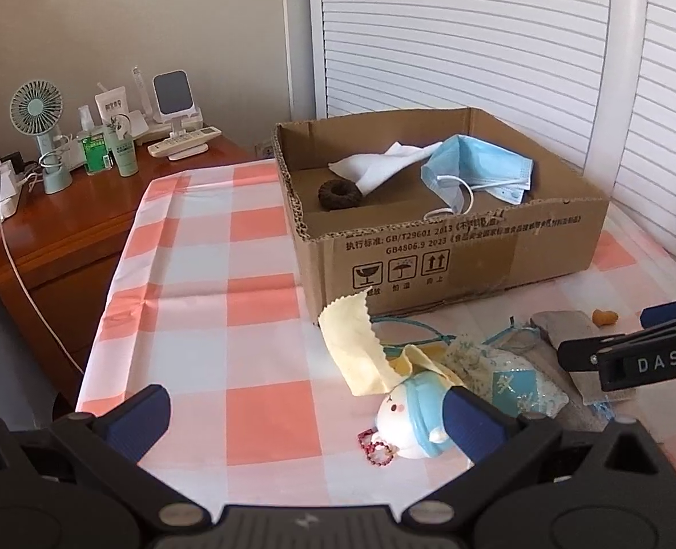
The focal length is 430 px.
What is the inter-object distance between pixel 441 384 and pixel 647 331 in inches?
4.34

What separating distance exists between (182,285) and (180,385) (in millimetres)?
104

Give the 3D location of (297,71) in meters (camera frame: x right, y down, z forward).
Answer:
(-0.099, -0.531, 1.020)

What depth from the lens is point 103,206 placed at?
58.1 cm

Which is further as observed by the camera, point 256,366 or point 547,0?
point 547,0

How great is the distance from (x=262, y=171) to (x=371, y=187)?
6.90 inches

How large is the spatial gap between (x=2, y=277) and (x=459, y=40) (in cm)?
82.1

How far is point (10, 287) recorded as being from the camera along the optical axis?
482 mm

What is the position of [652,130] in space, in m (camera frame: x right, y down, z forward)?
(0.398, -0.182, 0.402)

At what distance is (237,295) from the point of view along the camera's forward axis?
332 mm

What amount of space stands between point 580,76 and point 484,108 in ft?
0.66

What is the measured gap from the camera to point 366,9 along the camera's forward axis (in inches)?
30.85

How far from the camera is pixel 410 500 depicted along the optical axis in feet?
0.66

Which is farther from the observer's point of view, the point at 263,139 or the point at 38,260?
the point at 263,139

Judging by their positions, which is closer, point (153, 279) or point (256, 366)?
point (256, 366)

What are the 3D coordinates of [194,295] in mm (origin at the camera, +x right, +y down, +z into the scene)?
(-115, 17, 330)

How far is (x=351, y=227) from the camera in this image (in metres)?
0.37

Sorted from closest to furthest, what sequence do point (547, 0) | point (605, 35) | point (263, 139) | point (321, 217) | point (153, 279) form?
point (153, 279), point (321, 217), point (605, 35), point (547, 0), point (263, 139)

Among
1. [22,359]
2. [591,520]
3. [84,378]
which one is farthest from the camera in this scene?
[22,359]

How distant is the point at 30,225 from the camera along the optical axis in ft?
1.82

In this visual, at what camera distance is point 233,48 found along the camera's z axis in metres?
0.91

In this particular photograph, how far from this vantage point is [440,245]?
0.912 ft

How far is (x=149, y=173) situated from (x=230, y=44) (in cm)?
45.3
